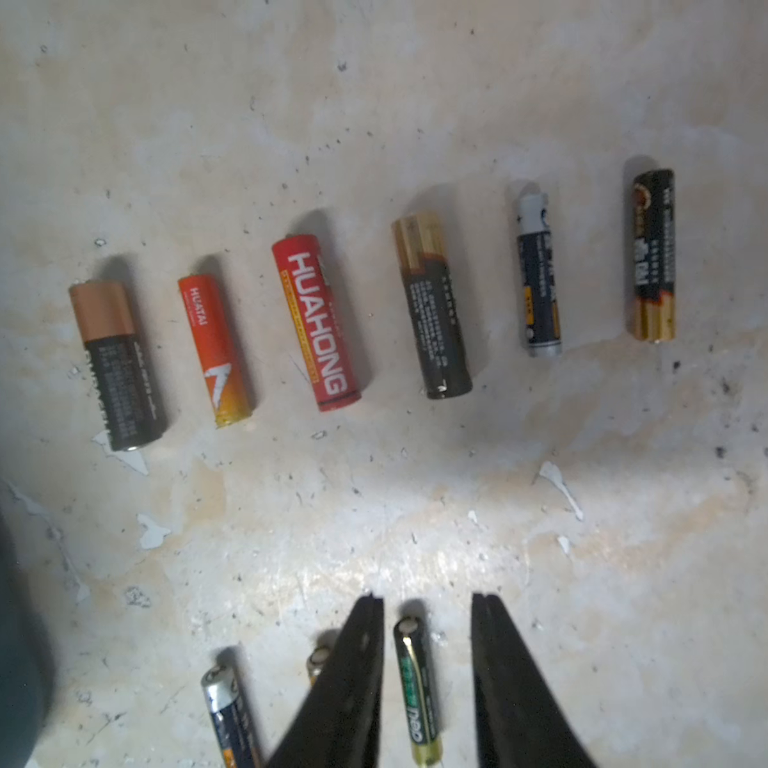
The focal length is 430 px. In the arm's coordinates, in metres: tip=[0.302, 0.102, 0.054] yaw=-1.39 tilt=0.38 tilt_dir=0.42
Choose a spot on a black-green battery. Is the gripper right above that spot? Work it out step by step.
Black-green battery: at (410, 628)
Spot straight below the gripper: (436, 533)
Gap right in the image ≈ -0.007 m
Gap up in the image ≈ -0.028 m
Image right, in the arm's axes = (cos(yaw), sin(yaw)) = (cos(-1.39), sin(-1.39)) = (0.180, -0.984)
Image up, in the arm's axes = (-sin(yaw), cos(yaw)) = (0.984, 0.180)
Move = gap right · image right + gap up · image up = -0.007 · (0.180, -0.984) + (-0.028) · (0.984, 0.180) = (-0.029, 0.002) m
New position = tip + move = (0.302, 0.102) + (-0.029, 0.002) = (0.273, 0.104) m
Distance to move = √((-0.029)² + 0.002²) = 0.029 m
Lined up (within 0.02 m)? 0.029 ≥ 0.02, so no
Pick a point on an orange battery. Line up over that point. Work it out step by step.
Orange battery: at (201, 294)
Spot straight below the gripper: (436, 533)
Gap right in the image ≈ -0.070 m
Gap up in the image ≈ 0.070 m
Image right, in the arm's axes = (cos(yaw), sin(yaw)) = (cos(-1.39), sin(-1.39)) = (0.180, -0.984)
Image up, in the arm's axes = (-sin(yaw), cos(yaw)) = (0.984, 0.180)
Move = gap right · image right + gap up · image up = -0.070 · (0.180, -0.984) + 0.070 · (0.984, 0.180) = (0.056, 0.081) m
New position = tip + move = (0.302, 0.102) + (0.056, 0.081) = (0.358, 0.183) m
Distance to move = √(0.056² + 0.081²) = 0.098 m
Lined up to begin with (within 0.02 m)? 0.098 ≥ 0.02, so no
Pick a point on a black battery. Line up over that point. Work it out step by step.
Black battery: at (418, 230)
Spot straight below the gripper: (436, 533)
Gap right in the image ≈ -0.005 m
Gap up in the image ≈ 0.085 m
Image right, in the arm's axes = (cos(yaw), sin(yaw)) = (cos(-1.39), sin(-1.39)) = (0.180, -0.984)
Image up, in the arm's axes = (-sin(yaw), cos(yaw)) = (0.984, 0.180)
Move = gap right · image right + gap up · image up = -0.005 · (0.180, -0.984) + 0.085 · (0.984, 0.180) = (0.083, 0.020) m
New position = tip + move = (0.302, 0.102) + (0.083, 0.020) = (0.385, 0.122) m
Distance to move = √(0.083² + 0.020²) = 0.085 m
Lined up to begin with (within 0.02 m)? 0.085 ≥ 0.02, so no
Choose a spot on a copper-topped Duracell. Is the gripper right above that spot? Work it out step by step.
Copper-topped Duracell: at (98, 297)
Spot straight below the gripper: (436, 533)
Gap right in the image ≈ -0.100 m
Gap up in the image ≈ 0.069 m
Image right, in the arm's axes = (cos(yaw), sin(yaw)) = (cos(-1.39), sin(-1.39)) = (0.180, -0.984)
Image up, in the arm's axes = (-sin(yaw), cos(yaw)) = (0.984, 0.180)
Move = gap right · image right + gap up · image up = -0.100 · (0.180, -0.984) + 0.069 · (0.984, 0.180) = (0.050, 0.111) m
New position = tip + move = (0.302, 0.102) + (0.050, 0.111) = (0.352, 0.213) m
Distance to move = √(0.050² + 0.111²) = 0.122 m
Lined up (within 0.02 m)? 0.122 ≥ 0.02, so no
